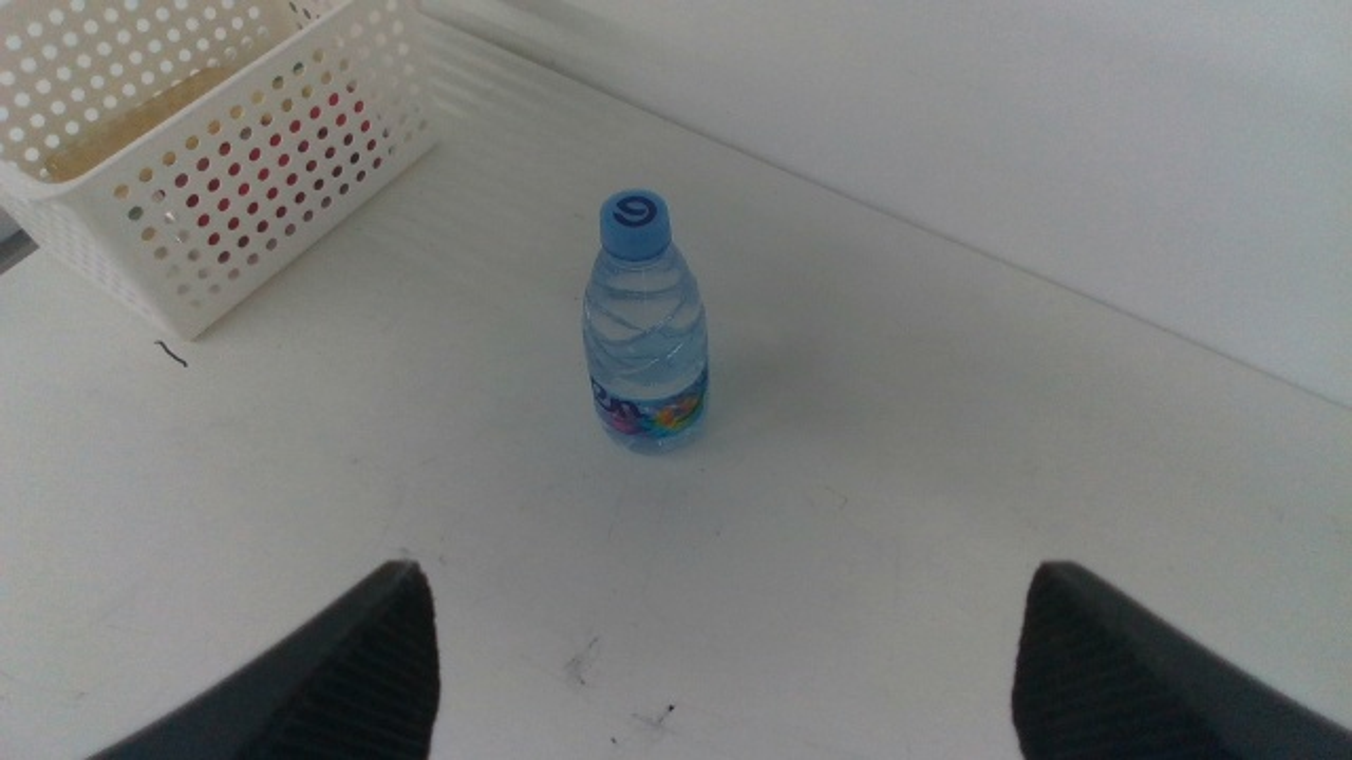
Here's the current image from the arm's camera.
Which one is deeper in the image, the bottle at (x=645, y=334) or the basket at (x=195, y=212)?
The basket
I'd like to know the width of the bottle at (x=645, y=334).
Approximately 5.9 centimetres
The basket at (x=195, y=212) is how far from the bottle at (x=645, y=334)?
Approximately 27.0 centimetres
